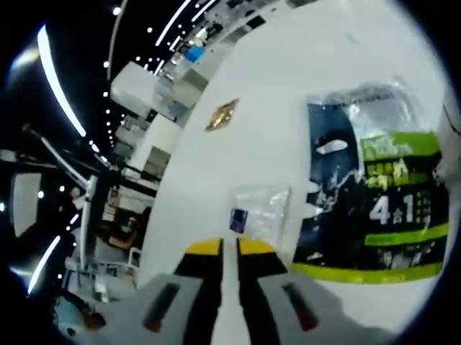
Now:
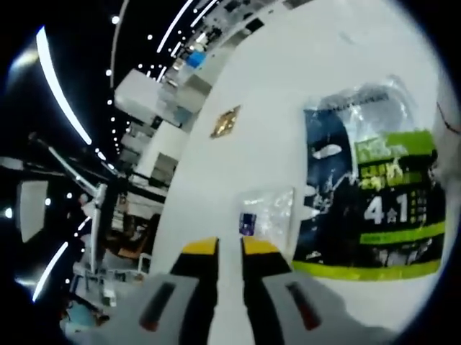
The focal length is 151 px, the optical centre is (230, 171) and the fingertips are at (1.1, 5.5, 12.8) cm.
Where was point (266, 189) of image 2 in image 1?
[262, 185]
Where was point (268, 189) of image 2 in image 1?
[264, 186]
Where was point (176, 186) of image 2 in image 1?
[167, 180]
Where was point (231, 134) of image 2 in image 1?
[228, 127]
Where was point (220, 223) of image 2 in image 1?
[213, 219]
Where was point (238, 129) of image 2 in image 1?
[235, 122]
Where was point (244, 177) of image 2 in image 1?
[239, 171]
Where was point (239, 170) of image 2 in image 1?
[234, 165]
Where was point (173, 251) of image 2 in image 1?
[165, 246]
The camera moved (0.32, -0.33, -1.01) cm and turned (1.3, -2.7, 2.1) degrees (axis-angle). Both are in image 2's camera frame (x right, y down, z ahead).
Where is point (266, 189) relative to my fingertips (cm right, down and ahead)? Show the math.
In image 1: (262, 185)
Lens distortion: small
Without the rotation = (262, 185) rotated by (-1.3, 2.7, -2.1) degrees = (270, 187)
Shift in x = 270 − 266 = 4 px, too small to triangulate
Depth ≈ 14.4 cm
Right of the camera = (x − centre x) × depth ÷ focal length = (266 − 230) × 14.4 ÷ 151 = 3.4 cm
Down from the camera = (y − centre y) × depth ÷ focal length = (189 − 171) × 14.4 ÷ 151 = 1.7 cm
Offset = (right, down, depth) − fingertips = (3.4, 1.7, 14.4) − (1.1, 5.5, 12.8) = (2.3, -3.8, 1.6) cm
Between the fingers? no
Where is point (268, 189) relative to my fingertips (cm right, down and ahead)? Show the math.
In image 1: (264, 186)
Lens distortion: small
Without the rotation = (264, 186) rotated by (-1.3, 2.7, -2.1) degrees = (272, 188)
Shift in x = 272 − 268 = 4 px, too small to triangulate
Depth ≈ 14.2 cm
Right of the camera = (x − centre x) × depth ÷ focal length = (268 − 230) × 14.2 ÷ 151 = 3.6 cm
Down from the camera = (y − centre y) × depth ÷ focal length = (189 − 171) × 14.2 ÷ 151 = 1.7 cm
Offset = (right, down, depth) − fingertips = (3.6, 1.7, 14.2) − (1.1, 5.5, 12.8) = (2.5, -3.8, 1.4) cm
Between the fingers? no
